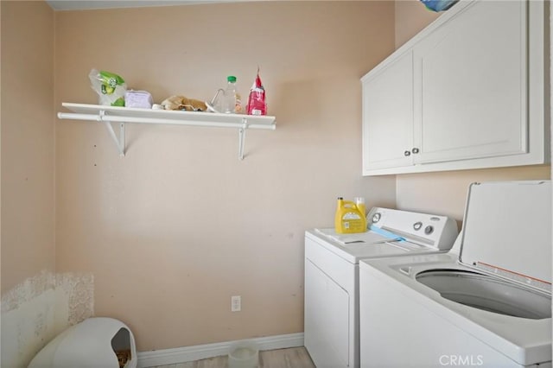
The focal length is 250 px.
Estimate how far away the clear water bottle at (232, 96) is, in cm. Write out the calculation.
Edge pixels: (232, 75), (232, 113)
Physical span: about 27.0 cm
Span in the image = 113 - 75 = 38 px
Distance from the camera = focal length * physical span / span in the image = 250 * 27.0 / 38 = 177.6 cm
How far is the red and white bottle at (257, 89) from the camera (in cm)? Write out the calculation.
Edge pixels: (258, 68), (258, 115)
Physical span: about 32.6 cm
Span in the image = 115 - 68 = 47 px
Distance from the camera = focal length * physical span / span in the image = 250 * 32.6 / 47 = 173.4 cm
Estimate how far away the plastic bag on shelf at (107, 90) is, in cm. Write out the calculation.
Edge pixels: (91, 87), (126, 87)
Physical span: about 22.6 cm
Span in the image = 126 - 91 = 35 px
Distance from the camera = focal length * physical span / span in the image = 250 * 22.6 / 35 = 161.4 cm
